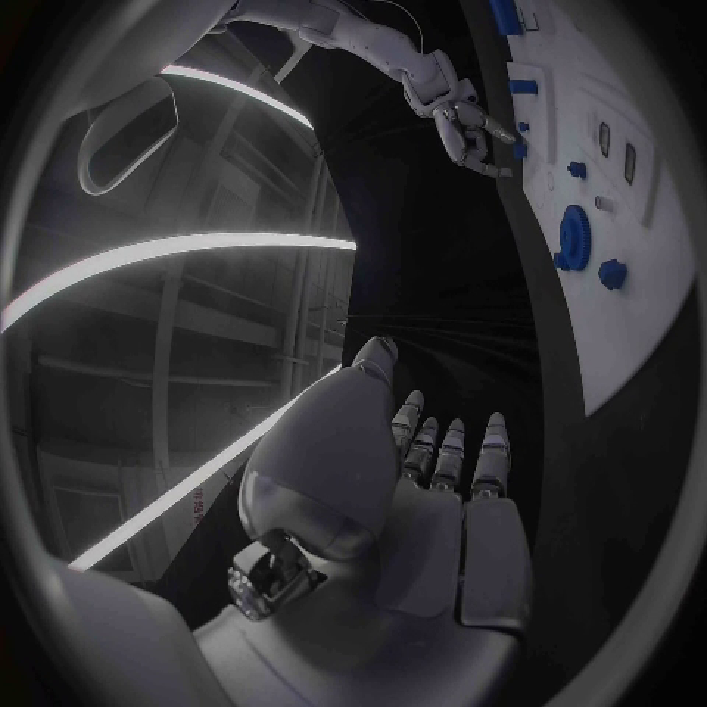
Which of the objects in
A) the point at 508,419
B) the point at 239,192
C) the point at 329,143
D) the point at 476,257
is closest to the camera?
the point at 508,419

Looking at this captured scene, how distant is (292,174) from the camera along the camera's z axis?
2.698 m

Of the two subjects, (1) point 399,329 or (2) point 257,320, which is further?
(2) point 257,320

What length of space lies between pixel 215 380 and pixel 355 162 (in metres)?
2.256

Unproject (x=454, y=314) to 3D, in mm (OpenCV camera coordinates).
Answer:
(552, -180, 1053)

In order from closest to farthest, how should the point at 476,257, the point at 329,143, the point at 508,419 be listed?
the point at 508,419 → the point at 476,257 → the point at 329,143

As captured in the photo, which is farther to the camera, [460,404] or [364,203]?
[364,203]

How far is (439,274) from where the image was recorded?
45.96 inches

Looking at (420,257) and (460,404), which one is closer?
(460,404)

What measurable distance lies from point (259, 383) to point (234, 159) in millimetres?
2502

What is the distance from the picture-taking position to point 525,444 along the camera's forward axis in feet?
1.843

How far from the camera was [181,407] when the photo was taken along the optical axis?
5.656 ft

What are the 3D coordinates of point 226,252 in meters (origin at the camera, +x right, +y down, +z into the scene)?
(-1.538, -0.952, 1.941)

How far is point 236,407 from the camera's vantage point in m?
2.271

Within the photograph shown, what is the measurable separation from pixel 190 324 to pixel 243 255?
3.158 ft

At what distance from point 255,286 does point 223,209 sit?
0.926 meters

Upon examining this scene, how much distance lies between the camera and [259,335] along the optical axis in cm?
222.6

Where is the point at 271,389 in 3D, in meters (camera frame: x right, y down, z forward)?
(-1.185, 0.396, 2.615)

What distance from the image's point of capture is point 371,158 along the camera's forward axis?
127.1 centimetres

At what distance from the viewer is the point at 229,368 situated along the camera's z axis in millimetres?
2145

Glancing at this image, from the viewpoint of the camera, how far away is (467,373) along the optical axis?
839 mm

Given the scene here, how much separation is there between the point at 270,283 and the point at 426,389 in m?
2.337

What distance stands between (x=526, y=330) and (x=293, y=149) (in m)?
3.713
